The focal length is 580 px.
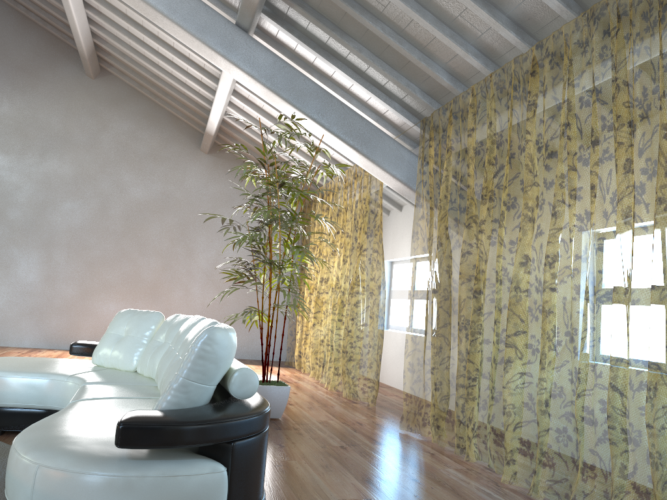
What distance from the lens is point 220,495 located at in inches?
73.5

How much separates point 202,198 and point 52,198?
217 centimetres

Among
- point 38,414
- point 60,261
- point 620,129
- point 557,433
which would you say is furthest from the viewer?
point 620,129

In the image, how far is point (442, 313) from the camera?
1483cm

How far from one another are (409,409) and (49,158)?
7.22 m

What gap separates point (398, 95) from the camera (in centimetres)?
509

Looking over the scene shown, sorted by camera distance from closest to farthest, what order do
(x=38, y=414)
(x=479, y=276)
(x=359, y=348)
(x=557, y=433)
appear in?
(x=38, y=414) → (x=557, y=433) → (x=479, y=276) → (x=359, y=348)

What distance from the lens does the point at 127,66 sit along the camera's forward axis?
8286 millimetres

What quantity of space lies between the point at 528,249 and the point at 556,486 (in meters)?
6.41

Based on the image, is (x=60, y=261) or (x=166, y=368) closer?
(x=166, y=368)

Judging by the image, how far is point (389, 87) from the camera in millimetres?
5058

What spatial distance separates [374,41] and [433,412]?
9308 millimetres

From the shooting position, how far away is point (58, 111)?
8639 mm

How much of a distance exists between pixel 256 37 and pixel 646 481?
21.6 ft

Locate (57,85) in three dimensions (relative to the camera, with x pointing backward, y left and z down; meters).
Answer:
(-8.66, 4.13, -2.47)

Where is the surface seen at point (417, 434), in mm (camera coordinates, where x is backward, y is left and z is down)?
(-4408, -639, 1409)

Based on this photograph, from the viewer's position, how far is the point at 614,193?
7803 millimetres

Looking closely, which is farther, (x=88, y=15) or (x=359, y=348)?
(x=359, y=348)

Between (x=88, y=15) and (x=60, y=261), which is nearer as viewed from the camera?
(x=88, y=15)

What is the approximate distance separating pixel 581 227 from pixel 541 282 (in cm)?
97

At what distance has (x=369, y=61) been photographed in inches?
186

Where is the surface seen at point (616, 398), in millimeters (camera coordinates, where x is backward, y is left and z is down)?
(-10528, -5158, 2701)

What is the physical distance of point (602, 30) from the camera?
786 centimetres
